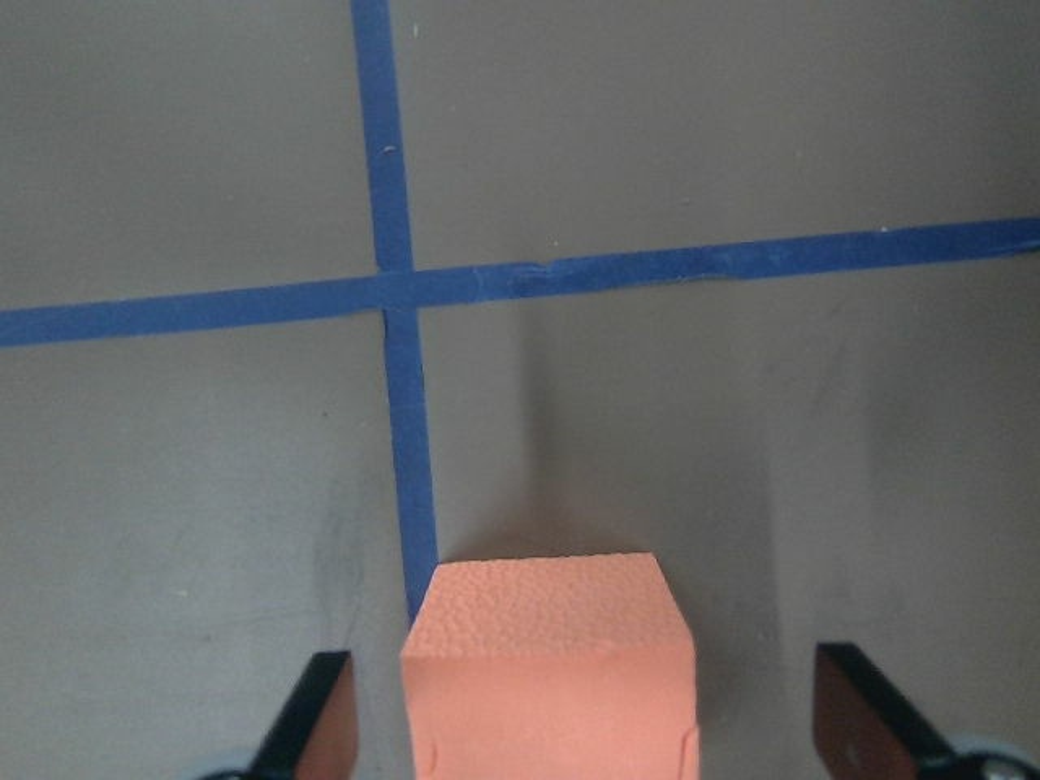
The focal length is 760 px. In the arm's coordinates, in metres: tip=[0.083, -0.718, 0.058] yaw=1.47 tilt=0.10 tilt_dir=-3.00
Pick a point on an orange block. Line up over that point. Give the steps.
Orange block: at (546, 667)
Going straight down, the gripper lands at: (579, 664)
Error right in the picture: about -0.007 m
Error up in the picture: about 0.001 m
Picture right, in the arm's axes = (cos(yaw), sin(yaw)) = (cos(1.47), sin(1.47)) = (0.101, 0.995)
Picture up, in the arm's axes = (-sin(yaw), cos(yaw)) = (-0.995, 0.101)
Move = error right * picture right + error up * picture up = -0.007 * (0.101, 0.995) + 0.001 * (-0.995, 0.101) = (-0.002, -0.007) m
Target = tip + move = (0.083, -0.718) + (-0.002, -0.007) = (0.081, -0.725) m
Length of the move = sqrt((-0.002)^2 + (-0.007)^2) = 0.007 m
Lined up already (within 0.02 m)? 0.007 < 0.02, so yes
